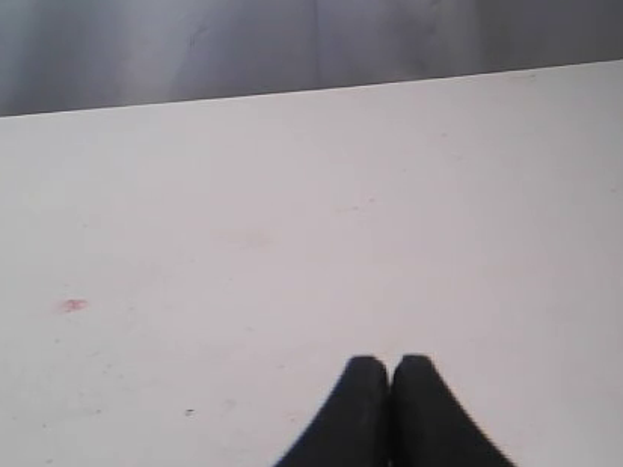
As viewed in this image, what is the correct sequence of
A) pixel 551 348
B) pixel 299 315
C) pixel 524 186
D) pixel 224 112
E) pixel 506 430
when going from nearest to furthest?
pixel 506 430, pixel 551 348, pixel 299 315, pixel 524 186, pixel 224 112

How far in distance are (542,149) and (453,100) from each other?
0.361 feet

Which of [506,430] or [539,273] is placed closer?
[506,430]

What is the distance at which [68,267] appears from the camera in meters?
0.48

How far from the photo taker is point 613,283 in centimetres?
40.7

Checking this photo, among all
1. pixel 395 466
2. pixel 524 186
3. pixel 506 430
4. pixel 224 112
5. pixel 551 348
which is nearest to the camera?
pixel 395 466

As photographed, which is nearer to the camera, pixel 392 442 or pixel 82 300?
pixel 392 442

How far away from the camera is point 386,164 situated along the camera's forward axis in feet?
1.78

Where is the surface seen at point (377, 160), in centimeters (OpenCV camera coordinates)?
(4.9, -5.4, 55.1)

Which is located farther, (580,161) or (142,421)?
(580,161)

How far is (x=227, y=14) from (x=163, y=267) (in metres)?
0.33

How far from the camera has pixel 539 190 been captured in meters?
0.49

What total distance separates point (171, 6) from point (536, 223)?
418mm

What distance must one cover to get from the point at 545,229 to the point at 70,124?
16.28 inches

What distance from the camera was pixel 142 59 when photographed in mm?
735

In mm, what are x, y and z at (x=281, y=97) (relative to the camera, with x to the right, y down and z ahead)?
(-26, -120, 662)

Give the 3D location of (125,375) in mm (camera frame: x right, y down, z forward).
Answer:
(-95, 74, 395)

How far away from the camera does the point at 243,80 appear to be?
74.2 cm

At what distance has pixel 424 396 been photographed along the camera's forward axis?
0.10 m

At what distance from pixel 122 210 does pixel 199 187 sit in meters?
0.06

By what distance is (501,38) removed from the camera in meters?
0.71

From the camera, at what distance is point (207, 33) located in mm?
720

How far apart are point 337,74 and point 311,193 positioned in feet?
0.82
